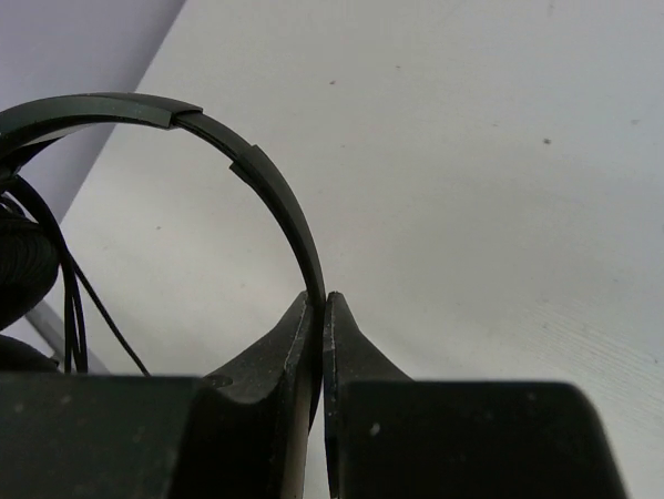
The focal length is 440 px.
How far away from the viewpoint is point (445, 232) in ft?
1.455

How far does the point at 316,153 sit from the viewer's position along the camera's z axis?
555mm

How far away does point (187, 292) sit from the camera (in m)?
0.587

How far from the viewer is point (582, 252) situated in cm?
37.8

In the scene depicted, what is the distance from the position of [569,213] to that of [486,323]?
0.126 metres

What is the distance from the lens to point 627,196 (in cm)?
37.4

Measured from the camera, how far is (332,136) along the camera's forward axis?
552mm

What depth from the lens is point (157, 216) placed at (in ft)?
2.180

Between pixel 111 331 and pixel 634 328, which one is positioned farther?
pixel 111 331

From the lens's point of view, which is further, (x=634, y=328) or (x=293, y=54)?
(x=293, y=54)

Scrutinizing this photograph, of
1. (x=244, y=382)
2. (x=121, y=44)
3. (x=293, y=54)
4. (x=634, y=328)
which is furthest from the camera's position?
(x=121, y=44)

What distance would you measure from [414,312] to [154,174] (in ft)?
1.599

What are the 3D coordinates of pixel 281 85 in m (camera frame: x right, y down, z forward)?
(-0.073, -0.234, 0.624)

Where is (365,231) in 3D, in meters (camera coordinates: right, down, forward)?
(0.037, -0.020, 0.488)

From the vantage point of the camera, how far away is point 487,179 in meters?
0.440

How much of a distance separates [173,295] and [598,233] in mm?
510

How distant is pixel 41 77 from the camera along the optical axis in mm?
715

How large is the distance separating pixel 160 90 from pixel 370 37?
0.402 m

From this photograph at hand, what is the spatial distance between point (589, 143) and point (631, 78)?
0.074 meters

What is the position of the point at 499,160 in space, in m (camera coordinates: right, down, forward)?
(0.171, -0.091, 0.440)

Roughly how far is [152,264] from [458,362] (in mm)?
456

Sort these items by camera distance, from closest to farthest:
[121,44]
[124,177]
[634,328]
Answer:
1. [634,328]
2. [124,177]
3. [121,44]

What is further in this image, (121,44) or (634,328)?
(121,44)
